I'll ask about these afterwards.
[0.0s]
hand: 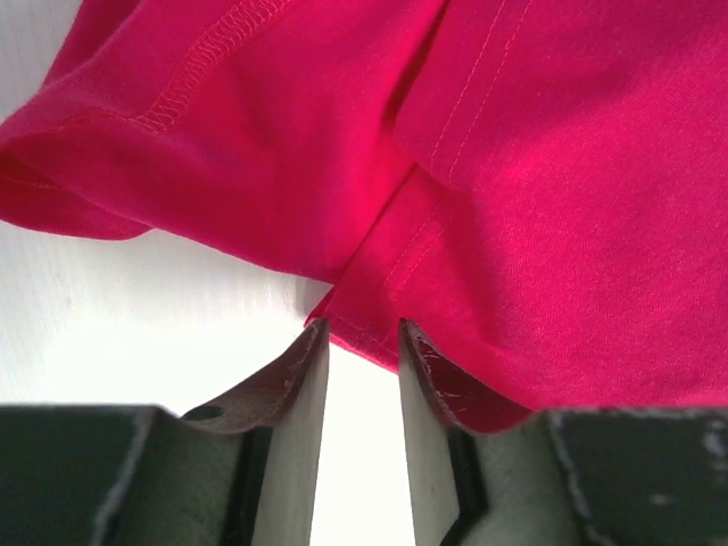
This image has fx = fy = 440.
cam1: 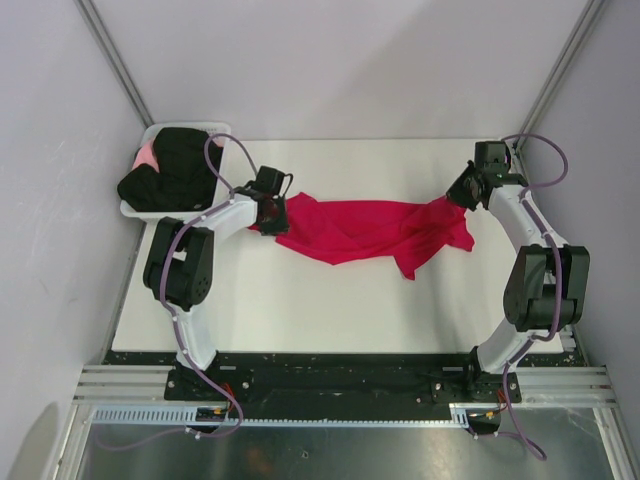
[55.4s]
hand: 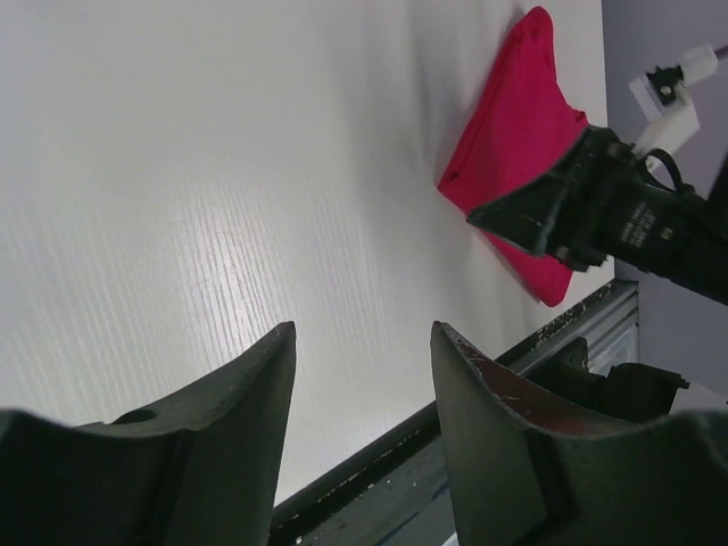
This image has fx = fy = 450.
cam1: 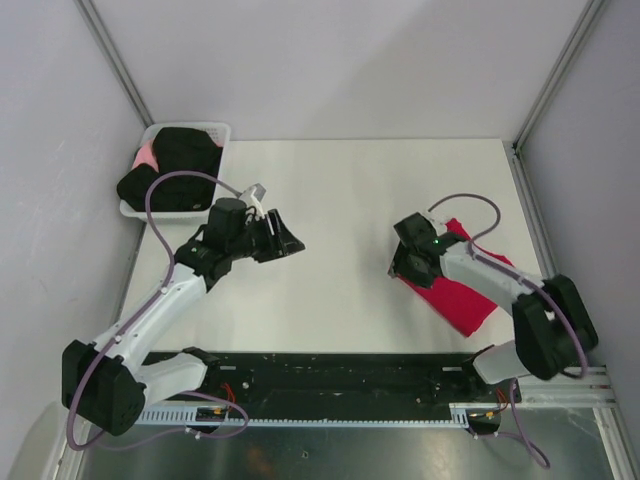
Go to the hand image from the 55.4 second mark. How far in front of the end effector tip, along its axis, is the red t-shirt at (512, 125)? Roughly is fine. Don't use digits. fourteen inches
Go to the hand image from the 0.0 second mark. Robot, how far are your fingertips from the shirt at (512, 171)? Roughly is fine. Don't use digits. three inches
